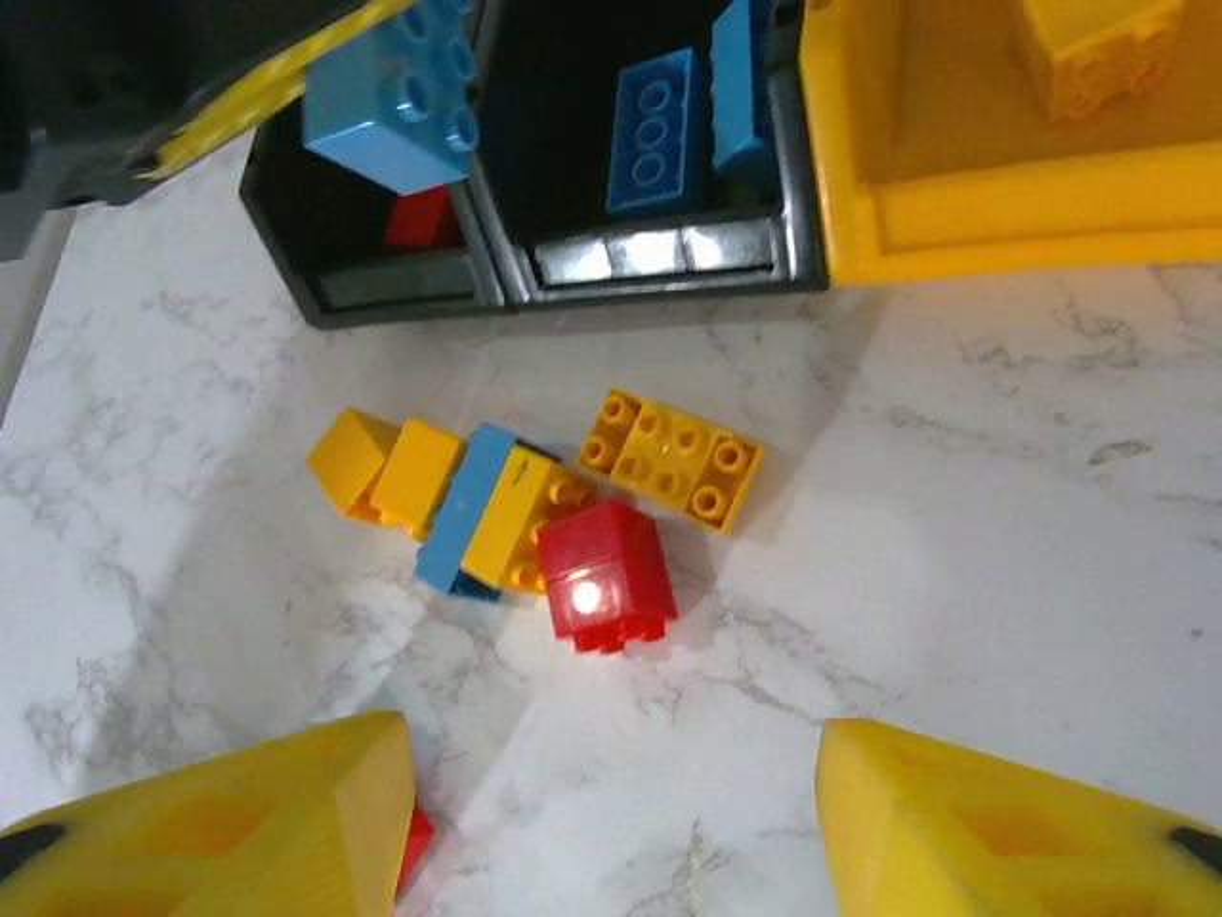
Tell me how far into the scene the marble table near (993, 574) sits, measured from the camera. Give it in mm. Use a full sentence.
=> In camera coordinates, the marble table has a depth of 215 millimetres.
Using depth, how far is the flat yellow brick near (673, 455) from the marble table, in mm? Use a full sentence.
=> The 3D distance between the flat yellow brick and the marble table comes to 103 millimetres.
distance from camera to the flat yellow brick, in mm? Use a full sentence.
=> From where the picture was taken, the flat yellow brick is about 253 millimetres away.
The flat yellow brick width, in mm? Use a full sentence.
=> The flat yellow brick is roughly 31 millimetres across.
